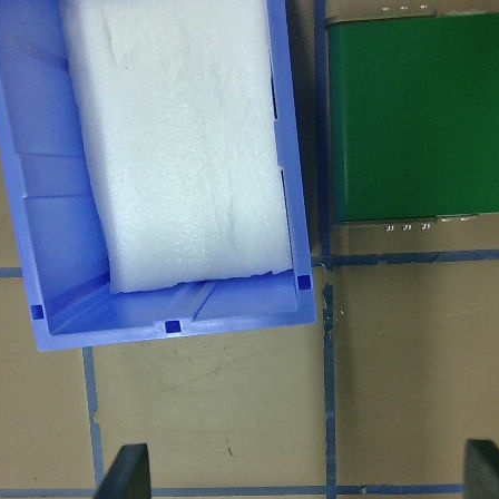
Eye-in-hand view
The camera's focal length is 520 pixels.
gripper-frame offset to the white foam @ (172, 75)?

left 9.1 centimeters; up 18.9 centimeters; forward 30.0 centimeters

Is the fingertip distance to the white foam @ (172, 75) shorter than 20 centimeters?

no

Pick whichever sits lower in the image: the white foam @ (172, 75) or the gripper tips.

the gripper tips

